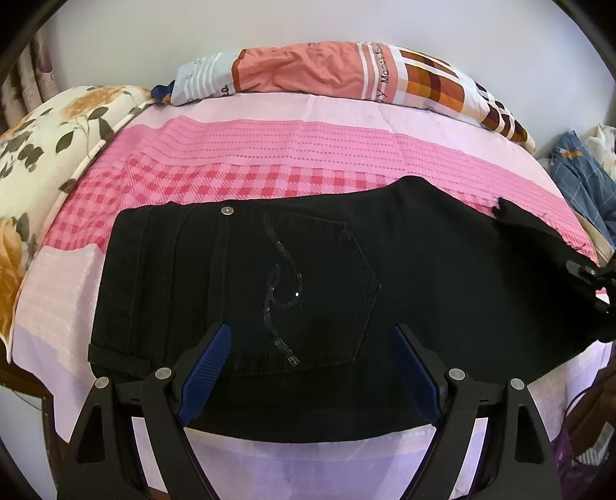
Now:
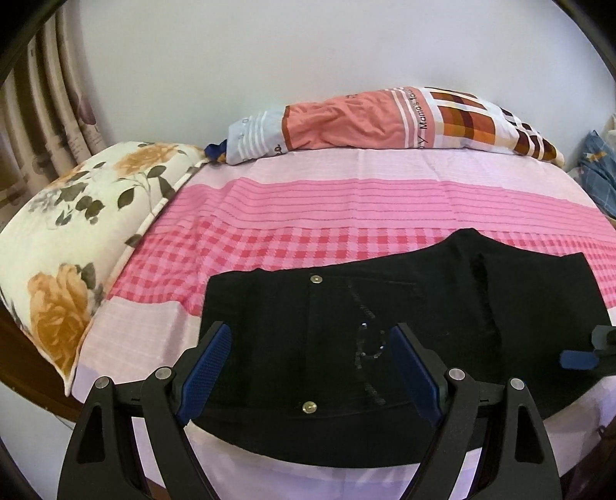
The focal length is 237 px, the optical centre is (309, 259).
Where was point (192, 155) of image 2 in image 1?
[137, 96]
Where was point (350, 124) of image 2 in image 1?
[306, 69]
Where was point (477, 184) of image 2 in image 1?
[434, 142]
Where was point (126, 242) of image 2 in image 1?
[60, 188]
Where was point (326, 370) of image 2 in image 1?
[230, 318]
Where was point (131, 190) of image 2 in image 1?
[70, 134]
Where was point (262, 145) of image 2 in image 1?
[209, 85]
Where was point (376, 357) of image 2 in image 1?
[290, 306]
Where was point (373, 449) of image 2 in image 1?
[286, 420]
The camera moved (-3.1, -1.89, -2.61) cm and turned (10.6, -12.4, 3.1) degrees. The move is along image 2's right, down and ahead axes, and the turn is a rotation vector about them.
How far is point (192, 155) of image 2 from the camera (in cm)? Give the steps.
In image 1: (137, 96)
Lens distortion: too large to triangulate
Estimated depth ≈ 49.3 cm
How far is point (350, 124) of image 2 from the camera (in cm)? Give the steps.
In image 1: (306, 69)
Lens distortion: too large to triangulate
Estimated depth ≈ 45.9 cm
